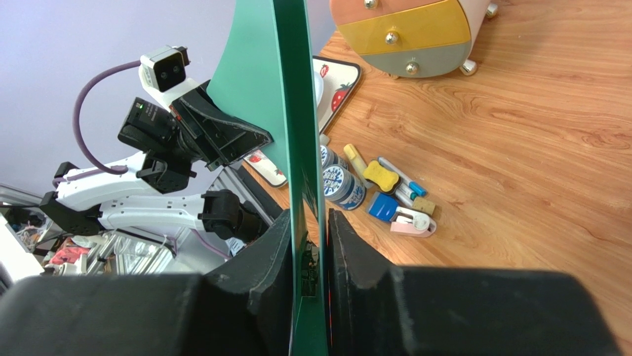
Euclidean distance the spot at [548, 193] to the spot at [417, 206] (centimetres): 16.8
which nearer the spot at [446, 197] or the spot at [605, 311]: spot at [605, 311]
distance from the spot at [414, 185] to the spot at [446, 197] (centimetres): 5.2
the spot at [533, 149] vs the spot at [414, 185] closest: spot at [533, 149]
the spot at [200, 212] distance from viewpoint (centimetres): 63.4
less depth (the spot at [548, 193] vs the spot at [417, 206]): spot at [548, 193]
